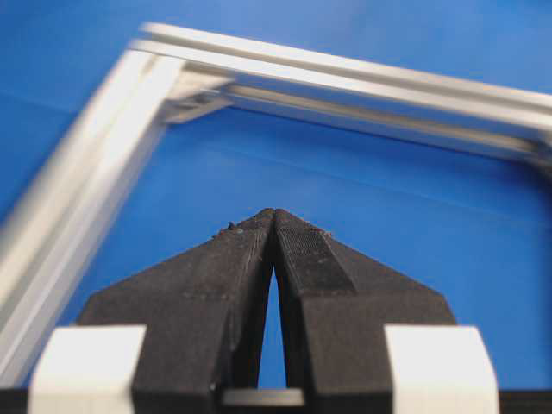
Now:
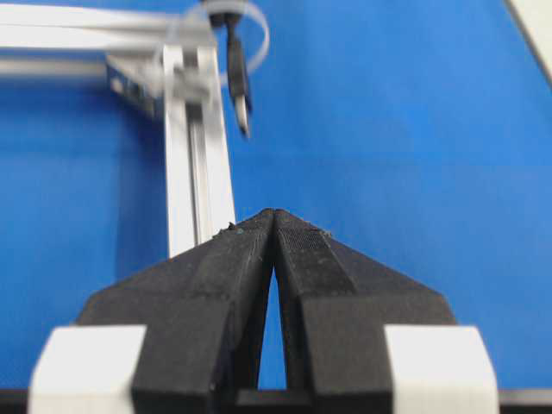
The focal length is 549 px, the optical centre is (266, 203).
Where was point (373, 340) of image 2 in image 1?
on the gripper
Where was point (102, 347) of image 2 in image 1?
on the gripper
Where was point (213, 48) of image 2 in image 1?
out of view
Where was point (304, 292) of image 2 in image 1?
on the gripper
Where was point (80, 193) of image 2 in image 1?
[499, 260]
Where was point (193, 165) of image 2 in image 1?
out of view
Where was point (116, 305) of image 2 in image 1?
on the gripper
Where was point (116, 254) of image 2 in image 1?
[543, 333]
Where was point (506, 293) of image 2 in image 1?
out of view
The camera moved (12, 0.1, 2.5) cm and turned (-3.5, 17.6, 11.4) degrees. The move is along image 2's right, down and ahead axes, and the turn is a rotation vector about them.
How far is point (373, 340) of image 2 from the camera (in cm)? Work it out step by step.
Match in image 1: it moves with the camera, so can't triangulate
Depth by eye ≈ 6.7 cm
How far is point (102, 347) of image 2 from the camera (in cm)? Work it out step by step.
Match in image 1: it moves with the camera, so can't triangulate
Depth by eye ≈ 6.6 cm
